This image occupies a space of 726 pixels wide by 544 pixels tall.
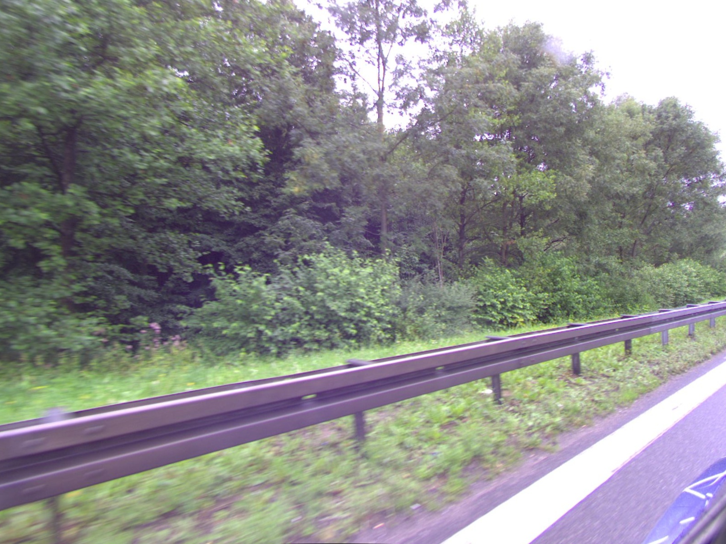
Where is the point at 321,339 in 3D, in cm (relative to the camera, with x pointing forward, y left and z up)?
(996, 93, -144)

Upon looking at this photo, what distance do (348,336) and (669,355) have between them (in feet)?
20.0

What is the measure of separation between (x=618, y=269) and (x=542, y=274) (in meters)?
5.14

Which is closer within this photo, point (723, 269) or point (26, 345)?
point (26, 345)

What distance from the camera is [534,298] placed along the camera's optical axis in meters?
15.3

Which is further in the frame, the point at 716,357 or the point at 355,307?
the point at 355,307

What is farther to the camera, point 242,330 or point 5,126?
point 242,330

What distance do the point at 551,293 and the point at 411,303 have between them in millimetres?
6914

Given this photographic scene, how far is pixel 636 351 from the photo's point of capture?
7686 millimetres

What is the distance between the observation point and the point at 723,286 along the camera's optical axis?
3280cm

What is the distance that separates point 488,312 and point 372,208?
16.1ft

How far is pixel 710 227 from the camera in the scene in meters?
32.3

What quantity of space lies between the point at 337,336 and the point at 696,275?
27846 millimetres

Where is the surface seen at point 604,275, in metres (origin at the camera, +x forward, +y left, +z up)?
(18.57, -9.58, -0.15)

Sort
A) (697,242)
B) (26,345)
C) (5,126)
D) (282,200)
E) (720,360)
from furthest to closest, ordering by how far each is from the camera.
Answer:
(697,242) → (282,200) → (720,360) → (26,345) → (5,126)

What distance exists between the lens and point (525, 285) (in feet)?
49.5

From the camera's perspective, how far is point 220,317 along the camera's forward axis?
9.10 meters

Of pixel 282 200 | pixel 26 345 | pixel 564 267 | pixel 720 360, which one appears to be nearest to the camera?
pixel 26 345

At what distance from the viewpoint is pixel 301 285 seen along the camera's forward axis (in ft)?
30.6

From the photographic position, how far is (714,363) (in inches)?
293

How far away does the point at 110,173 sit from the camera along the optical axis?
7.74m

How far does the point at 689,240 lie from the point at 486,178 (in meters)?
27.7

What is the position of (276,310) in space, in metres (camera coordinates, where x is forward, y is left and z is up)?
(9.31, 1.82, -0.77)
